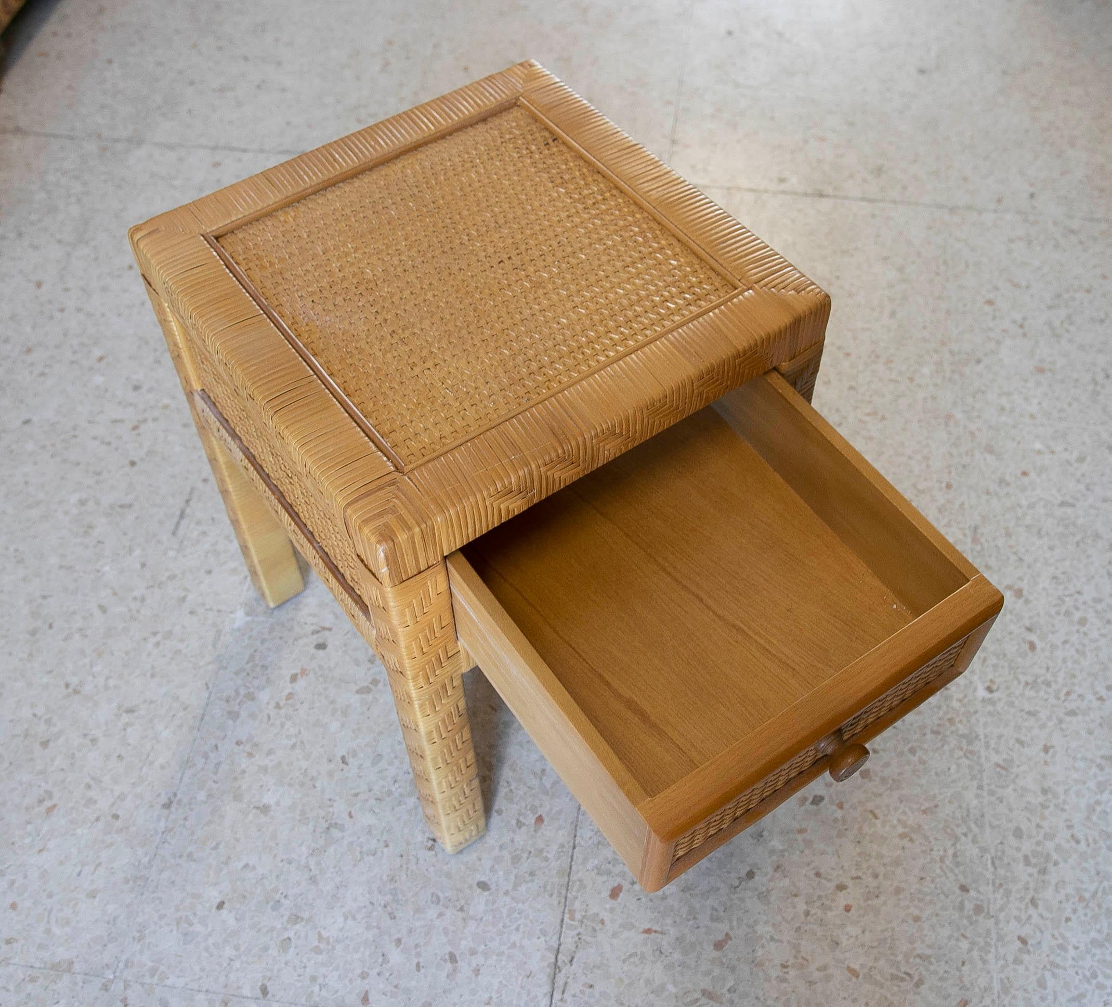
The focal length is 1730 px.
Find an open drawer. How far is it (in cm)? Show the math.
Position in the image: (714, 621)
Edge pixels: (505, 697), (941, 537)
Size in the image = √((941 - 505)² + (697 - 537)²) = 464 px
Physical size ≈ 30.0 cm
Distance from the camera = focal length × physical size / size in the image = 1730 × 30.0 / 464 = 111.9 cm
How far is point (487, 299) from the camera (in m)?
1.148
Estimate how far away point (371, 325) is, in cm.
113.4
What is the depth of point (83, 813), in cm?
135.4
